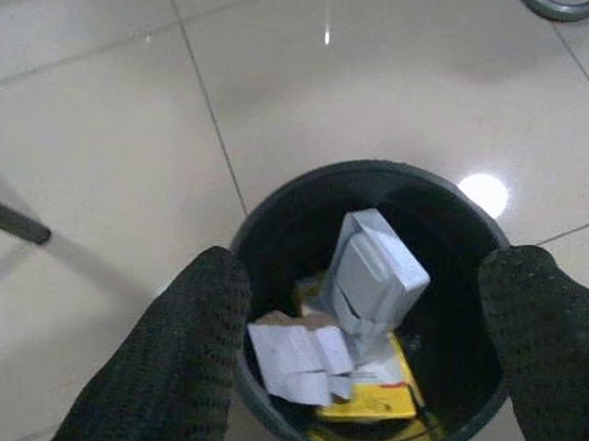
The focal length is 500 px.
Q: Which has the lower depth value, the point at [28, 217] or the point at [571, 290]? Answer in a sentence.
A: Between the point at [28, 217] and the point at [571, 290], the lens is nearest to the point at [571, 290].
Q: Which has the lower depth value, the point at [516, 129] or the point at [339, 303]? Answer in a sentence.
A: Between the point at [516, 129] and the point at [339, 303], the lens is nearest to the point at [339, 303].
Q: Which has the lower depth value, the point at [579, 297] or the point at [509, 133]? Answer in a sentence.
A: Between the point at [579, 297] and the point at [509, 133], the lens is nearest to the point at [579, 297].
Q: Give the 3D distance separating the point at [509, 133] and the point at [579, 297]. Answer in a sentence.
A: Measured point to point, the point at [509, 133] and the point at [579, 297] are 27.4 inches apart.
